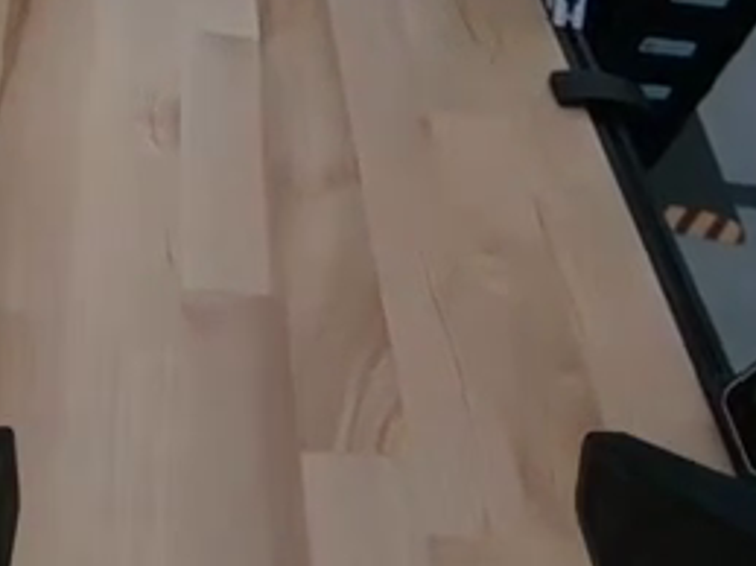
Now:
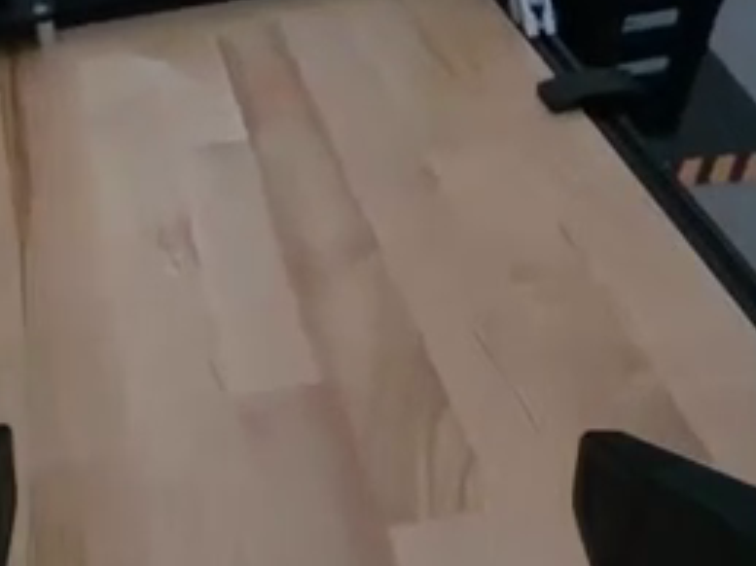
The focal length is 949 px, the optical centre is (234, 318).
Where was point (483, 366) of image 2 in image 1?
[431, 324]
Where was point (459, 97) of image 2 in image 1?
[474, 62]
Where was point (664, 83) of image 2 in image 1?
[663, 113]
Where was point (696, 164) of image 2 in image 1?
[649, 206]
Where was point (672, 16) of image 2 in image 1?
[689, 49]
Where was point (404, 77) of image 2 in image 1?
[426, 26]
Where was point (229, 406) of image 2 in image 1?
[175, 295]
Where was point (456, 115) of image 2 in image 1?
[467, 78]
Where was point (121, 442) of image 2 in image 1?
[59, 300]
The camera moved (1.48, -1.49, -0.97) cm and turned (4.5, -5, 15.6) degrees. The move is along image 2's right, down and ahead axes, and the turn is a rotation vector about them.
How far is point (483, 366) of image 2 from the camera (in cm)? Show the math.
In image 1: (431, 324)
Lens distortion: small
Corrected for the turn = (431, 324) rotated by (-4.5, 5, -15.6) degrees = (523, 333)
Disparity in x = 523 − 483 = 40 px
Pixels from centre = 523 − 234 = 289 px
Depth = (focal length × move right − pixels from centre × move ahead) / disparity = (949 × 1.48 − 289 × (-0.97)) / 40 = (1404.52 − (-280.33)) / 40 = 1684.85 / 40 = 42.1 cm
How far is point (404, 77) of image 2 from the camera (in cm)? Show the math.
In image 1: (426, 26)
Lens distortion: small
Corrected for the turn = (426, 26) rotated by (-4.5, 5, -15.6) degrees = (431, 49)
Disparity in y = 49 − 77 = -28 px
Pixels from centre = 49 − 318 = -269 px
Depth = (focal length × move down − pixels from centre × move ahead) / disparity = (949 × (-1.49) − (-269) × (-0.97)) / (-28) = (-1414.01 − 260.93) / (-28) = -1674.94 / (-28) = 59.8 cm
